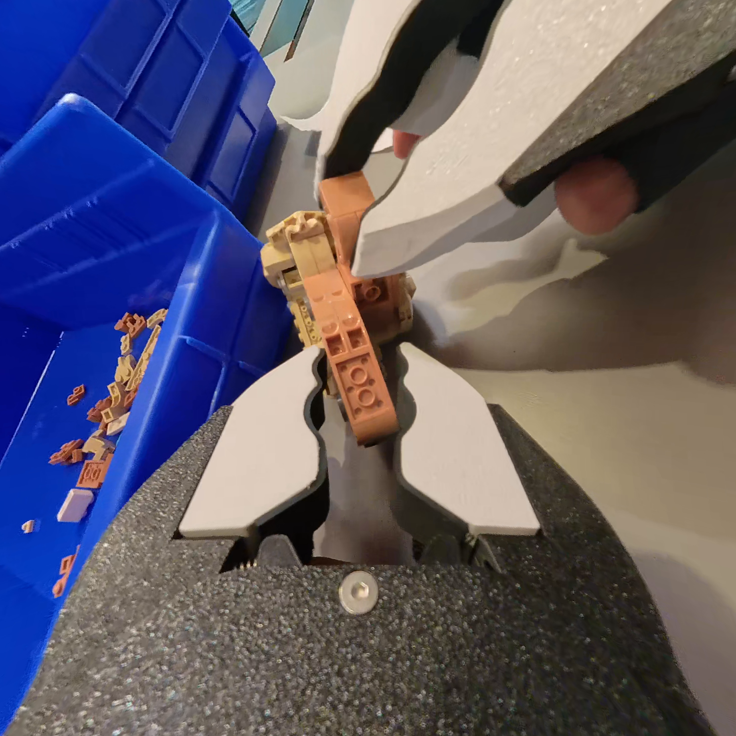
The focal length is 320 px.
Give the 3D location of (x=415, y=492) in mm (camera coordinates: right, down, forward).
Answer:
(10, 27, 69)

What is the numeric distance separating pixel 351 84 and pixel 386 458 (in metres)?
0.136

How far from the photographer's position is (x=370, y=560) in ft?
0.448

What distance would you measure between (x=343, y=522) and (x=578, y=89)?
0.158 metres

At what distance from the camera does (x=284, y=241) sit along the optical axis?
0.139m

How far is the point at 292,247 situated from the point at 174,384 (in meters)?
0.071

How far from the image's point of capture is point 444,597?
0.049 m

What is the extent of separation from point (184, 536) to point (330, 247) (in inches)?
4.36

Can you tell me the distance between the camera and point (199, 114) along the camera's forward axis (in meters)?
0.228

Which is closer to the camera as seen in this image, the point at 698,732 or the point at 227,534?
the point at 698,732

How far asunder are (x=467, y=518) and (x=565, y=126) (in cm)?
7.7

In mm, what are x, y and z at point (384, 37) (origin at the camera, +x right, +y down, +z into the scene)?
(4, -85, 85)

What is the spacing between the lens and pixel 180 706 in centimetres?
3.8

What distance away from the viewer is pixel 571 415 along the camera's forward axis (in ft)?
0.404

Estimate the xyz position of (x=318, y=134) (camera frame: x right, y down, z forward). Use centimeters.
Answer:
(-4.3, -19.9, 27.8)

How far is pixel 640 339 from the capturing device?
0.401 ft

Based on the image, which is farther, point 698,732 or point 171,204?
point 171,204

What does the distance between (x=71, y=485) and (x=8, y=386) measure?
14.4 centimetres

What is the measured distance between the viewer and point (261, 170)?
301mm

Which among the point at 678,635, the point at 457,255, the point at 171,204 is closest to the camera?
the point at 678,635

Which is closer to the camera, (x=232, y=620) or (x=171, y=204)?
(x=232, y=620)

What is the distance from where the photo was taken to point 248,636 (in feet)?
0.145

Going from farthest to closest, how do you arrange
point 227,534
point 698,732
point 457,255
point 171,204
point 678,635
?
point 457,255 > point 171,204 > point 678,635 > point 227,534 > point 698,732
